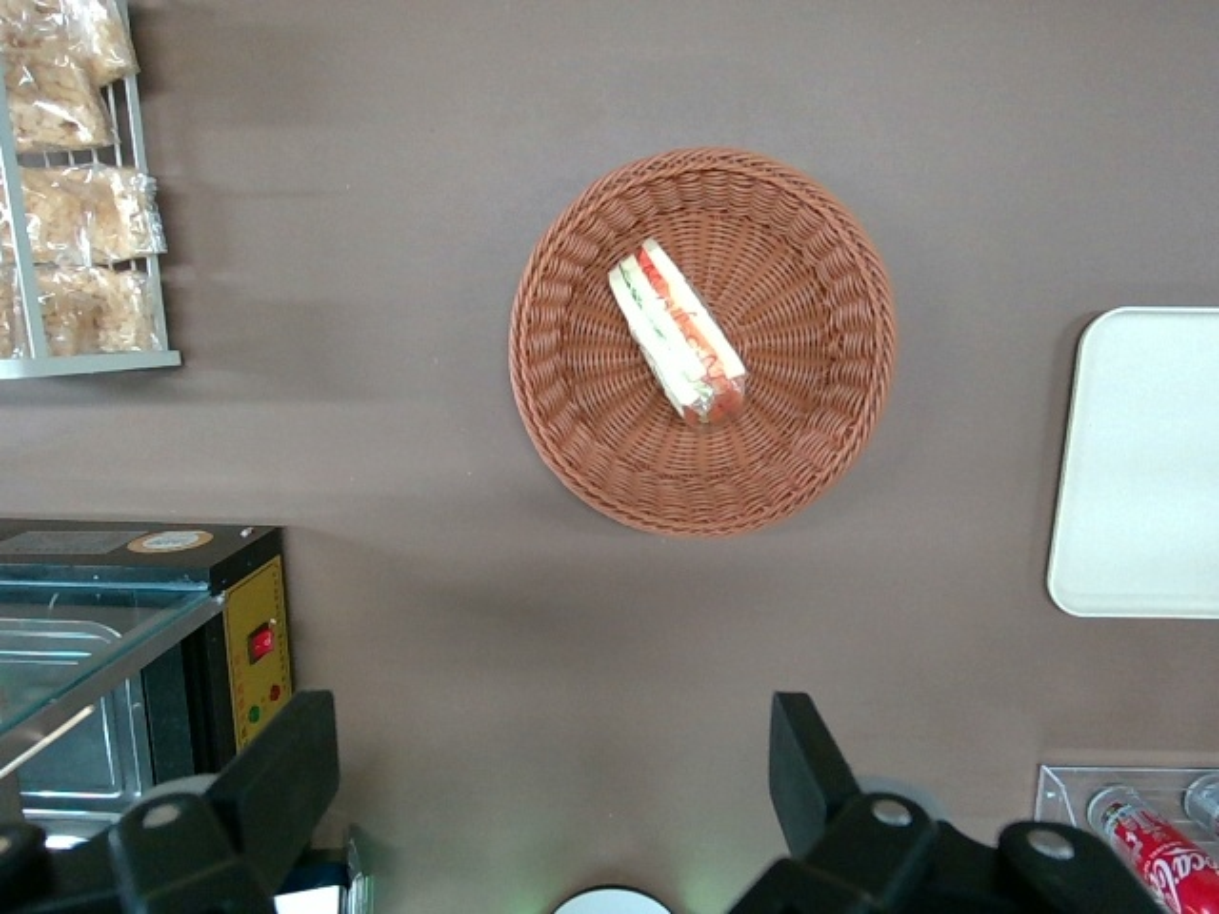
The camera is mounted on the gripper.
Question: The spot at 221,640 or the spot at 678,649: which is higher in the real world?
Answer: spot at 221,640

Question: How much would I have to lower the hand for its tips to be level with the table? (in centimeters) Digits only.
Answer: 47.7

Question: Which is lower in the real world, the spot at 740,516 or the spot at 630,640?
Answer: spot at 630,640

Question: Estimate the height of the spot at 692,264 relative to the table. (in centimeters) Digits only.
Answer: 1.6

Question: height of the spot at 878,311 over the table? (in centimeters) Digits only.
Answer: 5.7

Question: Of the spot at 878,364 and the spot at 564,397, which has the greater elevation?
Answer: spot at 878,364

